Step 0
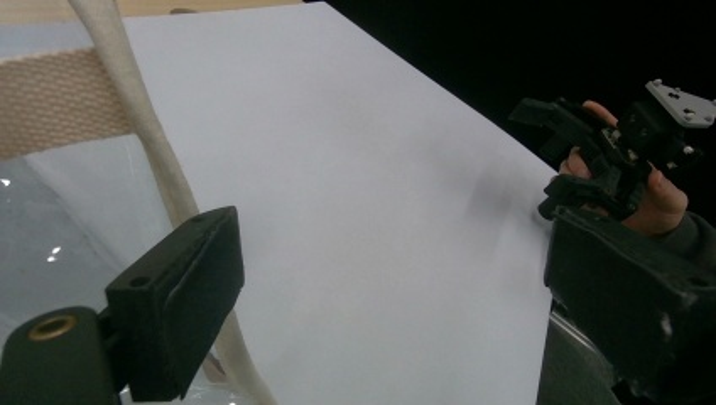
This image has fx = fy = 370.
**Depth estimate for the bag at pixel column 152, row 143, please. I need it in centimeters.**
10.3 centimetres.

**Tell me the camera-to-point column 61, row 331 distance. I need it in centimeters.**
5.7 centimetres.

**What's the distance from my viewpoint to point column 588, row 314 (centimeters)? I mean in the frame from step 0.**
7.8 centimetres.

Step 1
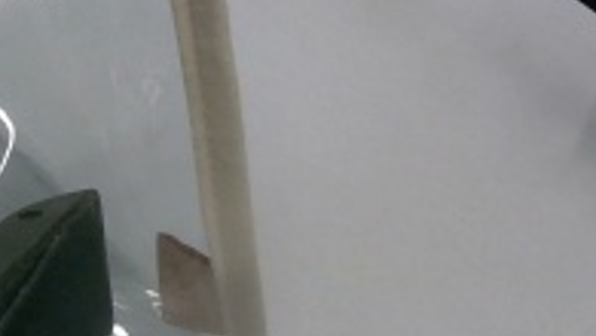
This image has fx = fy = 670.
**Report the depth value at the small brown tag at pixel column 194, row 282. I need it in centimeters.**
16.1 centimetres.

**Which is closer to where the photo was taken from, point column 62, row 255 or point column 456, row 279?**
Point column 62, row 255.

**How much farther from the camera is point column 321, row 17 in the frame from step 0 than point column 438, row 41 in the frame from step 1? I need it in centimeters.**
14.6 centimetres.

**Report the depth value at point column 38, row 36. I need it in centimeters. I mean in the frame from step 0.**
29.2 centimetres.

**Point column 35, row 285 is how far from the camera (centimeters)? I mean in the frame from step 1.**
7.5 centimetres.

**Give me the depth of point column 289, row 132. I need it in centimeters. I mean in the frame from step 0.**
35.2 centimetres.

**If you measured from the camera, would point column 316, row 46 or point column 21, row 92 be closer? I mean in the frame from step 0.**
Point column 21, row 92.

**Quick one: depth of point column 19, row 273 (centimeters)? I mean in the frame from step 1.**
7.4 centimetres.

